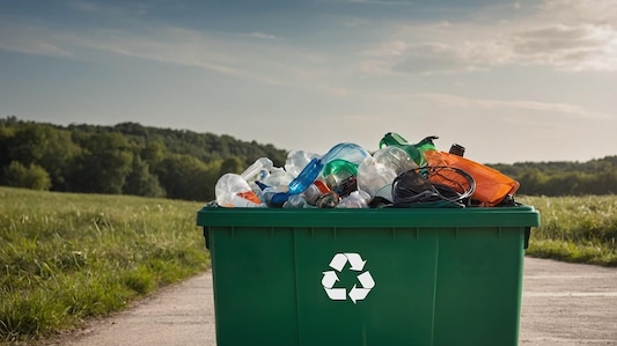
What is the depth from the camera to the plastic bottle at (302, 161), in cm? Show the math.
Edges: (288, 173), (314, 152)
Actual size across the view: about 21.4 cm
Size in the image = sqrt((314 - 288)^2 + (173 - 152)^2) = 33 px
Focal length: about 820 px
Distance from the camera = focal length * actual size / size in the image = 820 * 21.4 / 33 = 531.8 cm
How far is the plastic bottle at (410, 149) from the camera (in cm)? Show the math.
Edges: (378, 144), (435, 149)
Actual size across the view: about 34.4 cm
Size in the image = sqrt((435 - 378)^2 + (149 - 144)^2) = 57 px
Distance from the camera = focal length * actual size / size in the image = 820 * 34.4 / 57 = 494.9 cm
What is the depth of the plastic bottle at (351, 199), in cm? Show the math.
Edges: (339, 201), (371, 200)
Actual size across the view: about 17.6 cm
Size in the image = sqrt((371 - 339)^2 + (201 - 200)^2) = 32 px
Distance from the camera = focal length * actual size / size in the image = 820 * 17.6 / 32 = 451.0 cm
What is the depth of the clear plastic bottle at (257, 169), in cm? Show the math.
Edges: (246, 181), (271, 160)
Actual size across the view: about 20.2 cm
Size in the image = sqrt((271 - 246)^2 + (181 - 160)^2) = 33 px
Distance from the camera = focal length * actual size / size in the image = 820 * 20.2 / 33 = 501.9 cm
